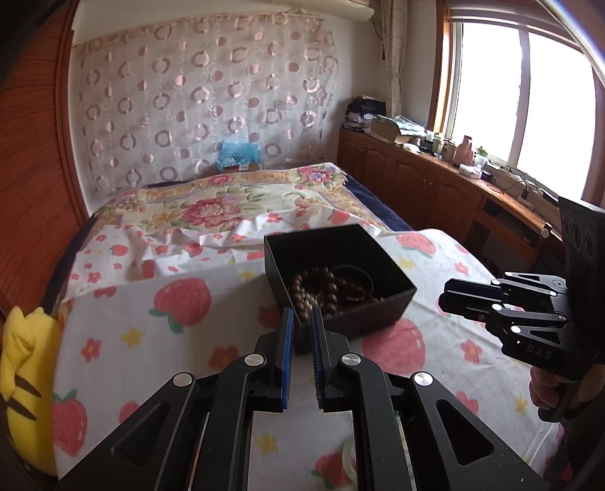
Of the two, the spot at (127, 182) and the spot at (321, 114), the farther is the spot at (321, 114).
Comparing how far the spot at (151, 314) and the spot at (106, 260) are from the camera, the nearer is the spot at (151, 314).
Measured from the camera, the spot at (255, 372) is 0.07 metres away.
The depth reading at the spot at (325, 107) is 1.80 metres.
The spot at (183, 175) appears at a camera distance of 1.72 metres.
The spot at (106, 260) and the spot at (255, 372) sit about 0.83 metres from each other.
